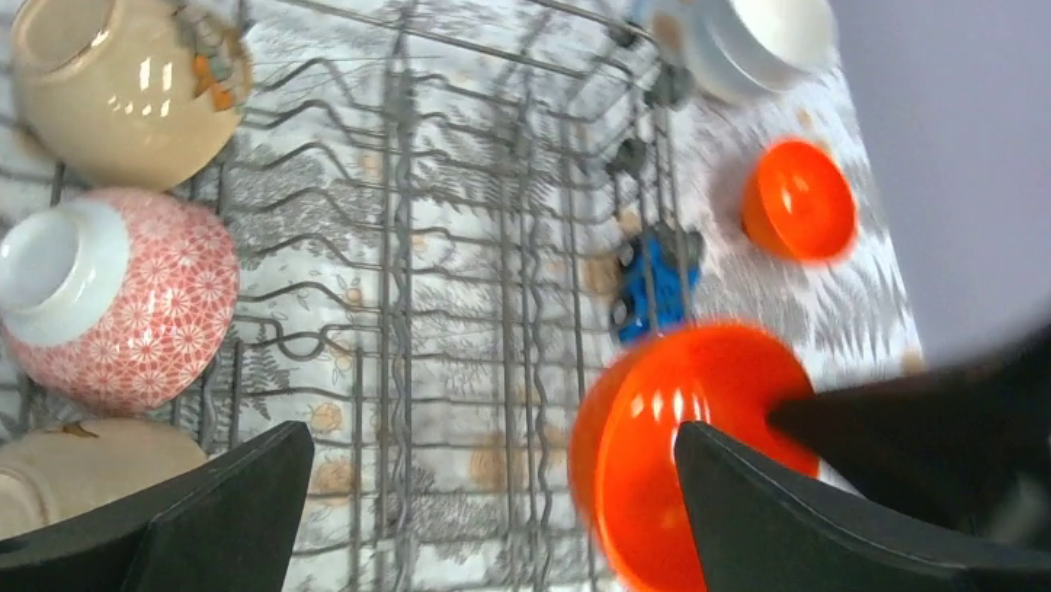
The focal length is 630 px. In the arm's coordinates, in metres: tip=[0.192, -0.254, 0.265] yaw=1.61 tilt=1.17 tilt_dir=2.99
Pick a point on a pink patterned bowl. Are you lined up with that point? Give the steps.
Pink patterned bowl: pixel (115, 265)
Spot straight below the gripper: (325, 478)
Error right in the picture ~ -0.109 m
Error up in the picture ~ 0.081 m
Picture right, in the arm's axes = (cos(yaw), sin(yaw)) = (cos(1.61), sin(1.61)) = (-0.039, 0.999)
Picture up, in the arm's axes = (-sin(yaw), cos(yaw)) = (-0.999, -0.039)
Move = error right * picture right + error up * picture up = -0.109 * (-0.039, 0.999) + 0.081 * (-0.999, -0.039) = (-0.077, -0.112) m
New position = tip + move = (0.192, -0.254) + (-0.077, -0.112) = (0.115, -0.366) m
Distance to move = sqrt((-0.077)**2 + (-0.112)**2) = 0.136 m
Lined up (within 0.02 m)? 0.136 >= 0.02, so no
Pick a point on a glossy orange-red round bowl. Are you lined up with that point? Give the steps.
Glossy orange-red round bowl: pixel (723, 367)
Spot straight below the gripper: (325, 478)
Error right in the picture ~ 0.124 m
Error up in the picture ~ 0.038 m
Picture right, in the arm's axes = (cos(yaw), sin(yaw)) = (cos(1.61), sin(1.61)) = (-0.039, 0.999)
Picture up, in the arm's axes = (-sin(yaw), cos(yaw)) = (-0.999, -0.039)
Move = error right * picture right + error up * picture up = 0.124 * (-0.039, 0.999) + 0.038 * (-0.999, -0.039) = (-0.043, 0.122) m
New position = tip + move = (0.192, -0.254) + (-0.043, 0.122) = (0.149, -0.132) m
Distance to move = sqrt((-0.043)**2 + 0.122**2) = 0.129 m
Lined up (within 0.02 m)? 0.129 >= 0.02, so no
